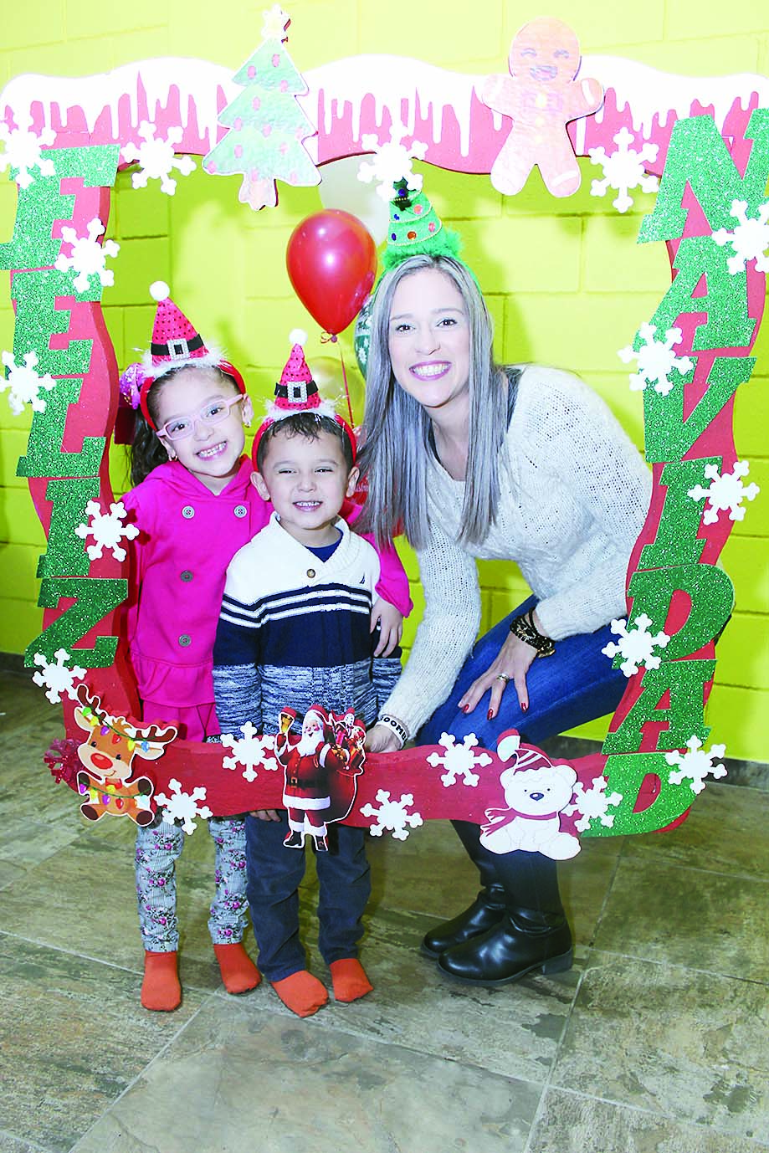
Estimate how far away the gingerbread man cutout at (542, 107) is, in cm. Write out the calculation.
Opposite edges: (553, 19), (553, 196)
Physical size ≈ 22.3 cm
Apparent size = 196 - 19 = 177 px
Focal length ≈ 1000 px
Depth = focal length * physical size / apparent size = 1000 * 22.3 / 177 = 126.0 cm
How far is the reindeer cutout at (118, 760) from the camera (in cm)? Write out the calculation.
Opposite edges: (86, 685), (87, 819)
Physical size ≈ 19.9 cm
Apparent size = sqrt((87 - 86)^2 + (819 - 685)^2) = 134 px
Depth = focal length * physical size / apparent size = 1000 * 19.9 / 134 = 148.5 cm
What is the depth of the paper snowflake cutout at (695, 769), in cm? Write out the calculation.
Opposite edges: (665, 757), (724, 757)
Physical size ≈ 8.6 cm
Apparent size = 724 - 665 = 59 px
Depth = focal length * physical size / apparent size = 1000 * 8.6 / 59 = 145.8 cm
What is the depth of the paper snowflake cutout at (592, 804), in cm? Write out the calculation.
Opposite edges: (602, 775), (580, 834)
Physical size ≈ 9.1 cm
Apparent size = sqrt((602 - 580)^2 + (834 - 775)^2) = 63 px
Depth = focal length * physical size / apparent size = 1000 * 9.1 / 63 = 144.4 cm
